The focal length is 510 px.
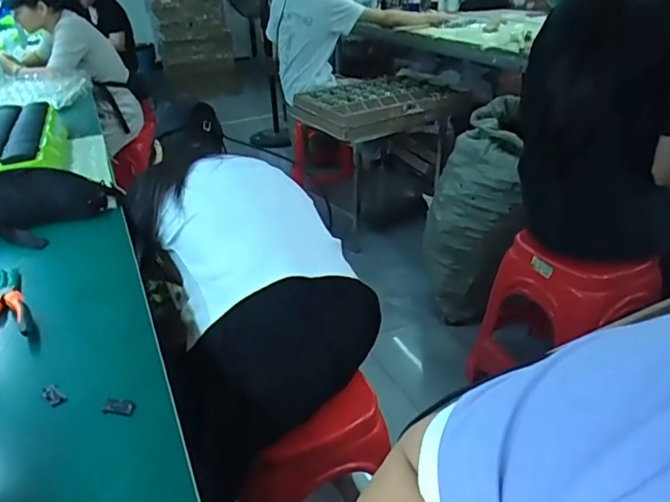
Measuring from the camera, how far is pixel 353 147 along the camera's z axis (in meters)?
1.937

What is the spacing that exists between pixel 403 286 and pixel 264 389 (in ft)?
3.244

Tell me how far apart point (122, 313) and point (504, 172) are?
116.9 cm

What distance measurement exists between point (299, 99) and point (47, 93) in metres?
0.977

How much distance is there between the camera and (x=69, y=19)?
1832 millimetres

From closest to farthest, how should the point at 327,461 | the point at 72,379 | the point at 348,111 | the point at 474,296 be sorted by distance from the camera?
the point at 72,379 < the point at 327,461 < the point at 474,296 < the point at 348,111

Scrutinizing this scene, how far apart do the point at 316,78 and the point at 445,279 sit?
3.247 ft

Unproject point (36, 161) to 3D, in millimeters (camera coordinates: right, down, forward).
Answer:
(-573, -172, 944)

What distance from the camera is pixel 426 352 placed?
5.654 feet

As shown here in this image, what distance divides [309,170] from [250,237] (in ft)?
4.216

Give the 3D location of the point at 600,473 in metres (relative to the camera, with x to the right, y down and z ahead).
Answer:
(0.095, 0.080, 0.193)

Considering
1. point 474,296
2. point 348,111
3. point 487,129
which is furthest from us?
point 348,111

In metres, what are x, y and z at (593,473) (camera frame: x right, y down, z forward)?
(0.094, 0.081, 0.196)

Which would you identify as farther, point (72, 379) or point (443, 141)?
point (443, 141)

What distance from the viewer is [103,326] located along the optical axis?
0.663 m

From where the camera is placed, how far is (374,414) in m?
0.901

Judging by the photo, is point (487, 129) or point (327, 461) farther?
point (487, 129)

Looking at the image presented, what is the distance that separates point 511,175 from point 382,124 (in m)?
0.745

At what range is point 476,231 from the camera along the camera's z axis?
5.378 ft

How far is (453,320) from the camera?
170.4cm

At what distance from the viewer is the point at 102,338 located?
2.100ft

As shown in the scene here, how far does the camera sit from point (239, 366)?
2.596 feet
